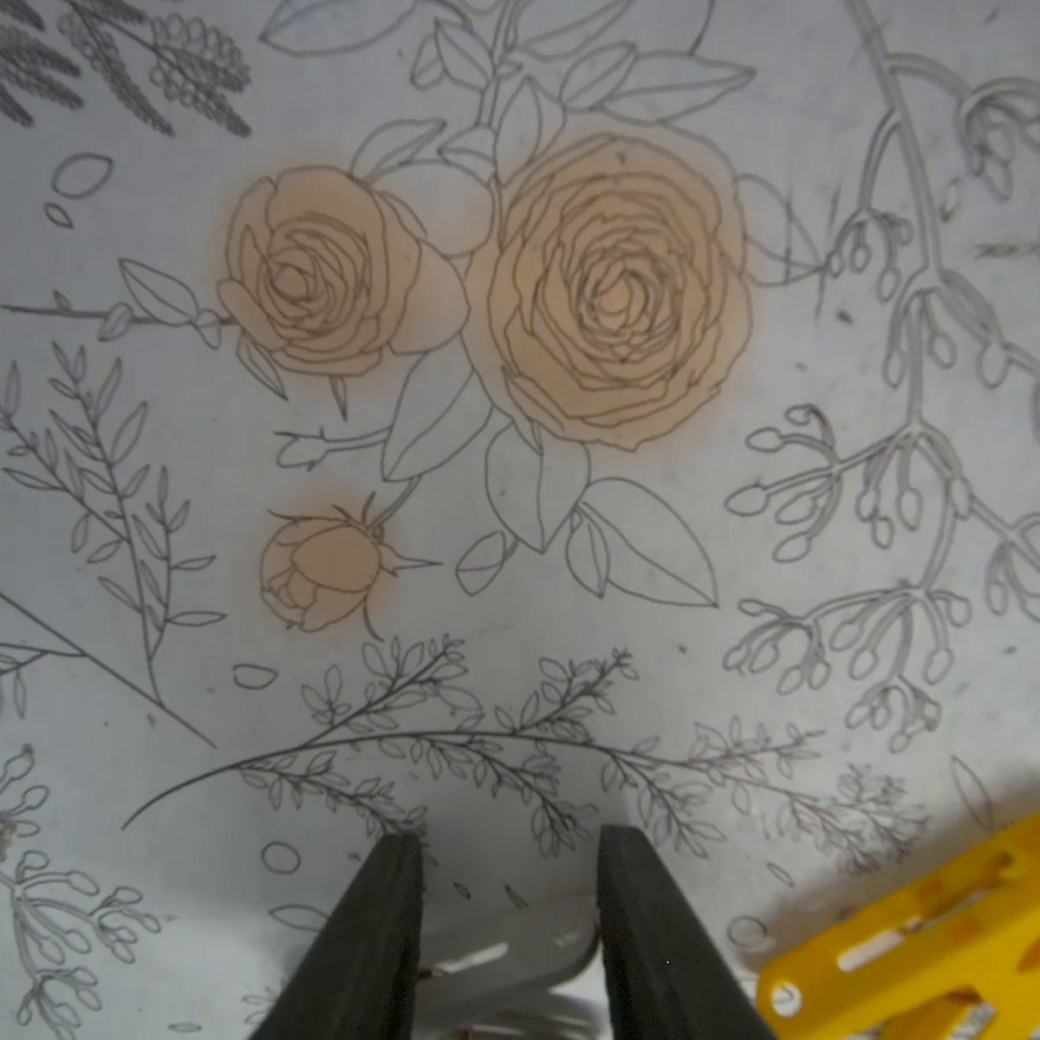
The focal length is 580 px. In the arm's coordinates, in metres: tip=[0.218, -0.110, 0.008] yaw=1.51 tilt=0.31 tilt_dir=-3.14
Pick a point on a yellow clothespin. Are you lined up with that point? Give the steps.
Yellow clothespin: pixel (997, 929)
Where the gripper would land: (497, 850)
Error right in the picture ≈ 0.072 m
Error up in the picture ≈ -0.003 m
Picture right, in the arm's axes = (cos(yaw), sin(yaw)) = (cos(1.51), sin(1.51)) = (0.061, 0.998)
Picture up, in the arm's axes = (-sin(yaw), cos(yaw)) = (-0.998, 0.061)
Move = error right × picture right + error up × picture up = 0.072 × (0.061, 0.998) + (-0.003) × (-0.998, 0.061) = (0.007, 0.072) m
Target = tip + move = (0.218, -0.110) + (0.007, 0.072) = (0.225, -0.038) m
Length of the move = √(0.007² + 0.072²) = 0.072 m
Lined up (within 0.02 m)? 0.072 ≥ 0.02, so no
